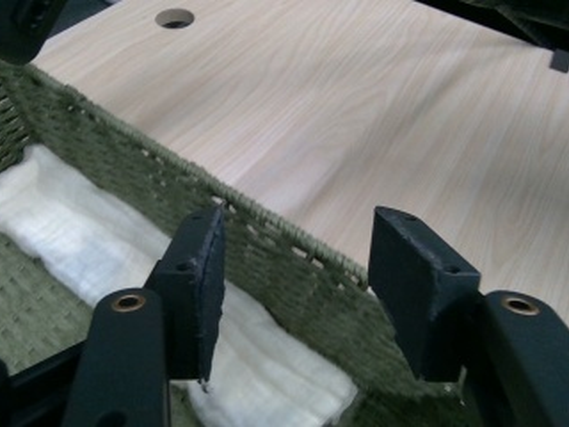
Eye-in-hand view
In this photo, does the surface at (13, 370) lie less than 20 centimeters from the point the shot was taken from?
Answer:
no
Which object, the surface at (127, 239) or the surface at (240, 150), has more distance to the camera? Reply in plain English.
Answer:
I'd go with the surface at (240, 150).
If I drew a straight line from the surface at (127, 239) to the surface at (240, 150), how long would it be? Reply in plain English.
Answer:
About 14.3 centimeters, straight-line.
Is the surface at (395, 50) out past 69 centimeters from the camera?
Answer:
no
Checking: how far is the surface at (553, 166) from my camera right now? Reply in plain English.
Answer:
Roughly 39.6 centimeters from the viewpoint.
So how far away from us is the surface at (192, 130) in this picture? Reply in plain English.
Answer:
It's about 37.6 centimeters away.
